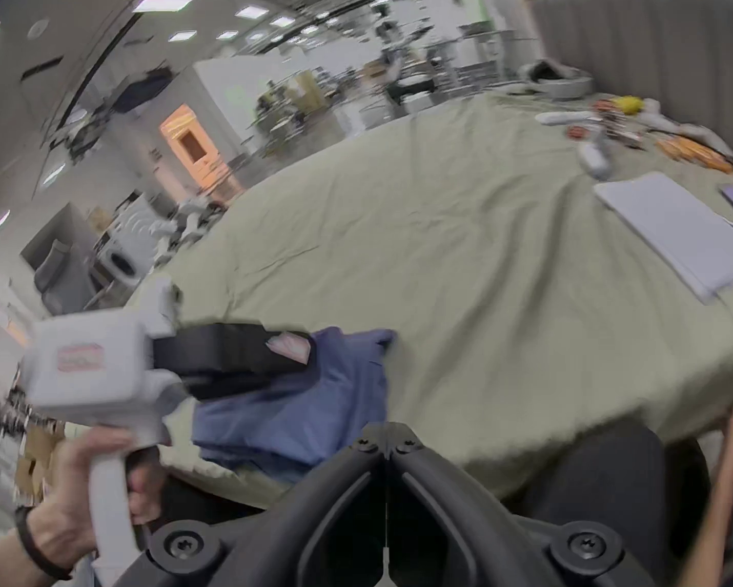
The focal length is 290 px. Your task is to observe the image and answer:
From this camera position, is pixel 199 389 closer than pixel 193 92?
Yes

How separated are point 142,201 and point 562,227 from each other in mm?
3303

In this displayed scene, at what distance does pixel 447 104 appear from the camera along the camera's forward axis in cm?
90.4

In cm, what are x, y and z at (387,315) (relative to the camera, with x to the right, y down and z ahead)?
(2.4, 2.5, 32.8)

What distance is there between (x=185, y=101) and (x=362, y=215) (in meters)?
8.091

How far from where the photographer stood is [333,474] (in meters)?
0.073

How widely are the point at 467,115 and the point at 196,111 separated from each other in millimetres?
7756

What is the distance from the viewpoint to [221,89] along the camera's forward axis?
5.560 m

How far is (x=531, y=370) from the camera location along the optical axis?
0.704 ft

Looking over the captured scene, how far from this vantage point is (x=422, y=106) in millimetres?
3029

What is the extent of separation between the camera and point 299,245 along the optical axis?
1.789 feet

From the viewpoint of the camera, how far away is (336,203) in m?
0.613

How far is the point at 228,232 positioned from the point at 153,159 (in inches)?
307.90

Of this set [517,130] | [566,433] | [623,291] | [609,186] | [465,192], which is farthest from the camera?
[517,130]

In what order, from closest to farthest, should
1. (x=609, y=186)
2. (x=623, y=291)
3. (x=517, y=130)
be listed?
(x=623, y=291) → (x=609, y=186) → (x=517, y=130)

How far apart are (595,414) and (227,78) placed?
8.334 m

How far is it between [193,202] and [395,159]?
0.863 metres

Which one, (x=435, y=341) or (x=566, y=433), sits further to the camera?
(x=435, y=341)

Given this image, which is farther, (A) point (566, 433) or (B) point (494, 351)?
(B) point (494, 351)

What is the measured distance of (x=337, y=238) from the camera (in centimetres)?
49.9

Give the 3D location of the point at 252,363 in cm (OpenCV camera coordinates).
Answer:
(-8.3, 5.0, 19.7)

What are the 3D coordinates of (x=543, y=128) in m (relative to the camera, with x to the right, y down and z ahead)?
(0.388, -0.377, 0.506)

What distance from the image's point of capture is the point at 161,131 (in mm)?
5697
